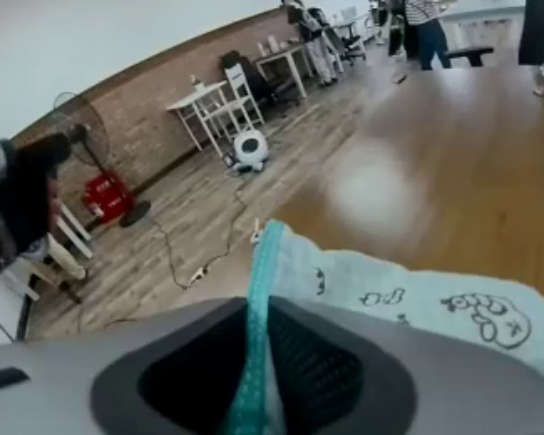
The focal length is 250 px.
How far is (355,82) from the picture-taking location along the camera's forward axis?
304.6cm

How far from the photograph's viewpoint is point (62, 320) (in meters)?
1.65

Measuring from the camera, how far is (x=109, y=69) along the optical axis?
7.402ft

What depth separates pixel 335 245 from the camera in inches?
11.52

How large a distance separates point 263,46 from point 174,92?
1.69 m

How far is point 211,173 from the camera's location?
259.2cm

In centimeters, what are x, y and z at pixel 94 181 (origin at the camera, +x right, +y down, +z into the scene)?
(-200.1, -34.3, 244.2)

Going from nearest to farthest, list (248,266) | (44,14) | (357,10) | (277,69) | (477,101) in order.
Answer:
(248,266) < (477,101) < (44,14) < (277,69) < (357,10)

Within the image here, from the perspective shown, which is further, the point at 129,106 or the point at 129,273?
the point at 129,106

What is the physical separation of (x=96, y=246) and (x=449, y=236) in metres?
2.96

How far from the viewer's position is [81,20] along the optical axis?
182.2 cm

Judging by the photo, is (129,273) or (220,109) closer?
(129,273)

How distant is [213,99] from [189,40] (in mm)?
907

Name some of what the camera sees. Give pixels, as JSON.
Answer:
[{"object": "pale mint fabric pouch", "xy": [436, 300]}]

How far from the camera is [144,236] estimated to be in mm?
2142

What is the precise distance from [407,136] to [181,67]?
10.986ft

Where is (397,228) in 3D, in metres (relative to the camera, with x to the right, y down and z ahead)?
(0.141, 0.015, 0.273)

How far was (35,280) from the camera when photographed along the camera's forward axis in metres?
2.26
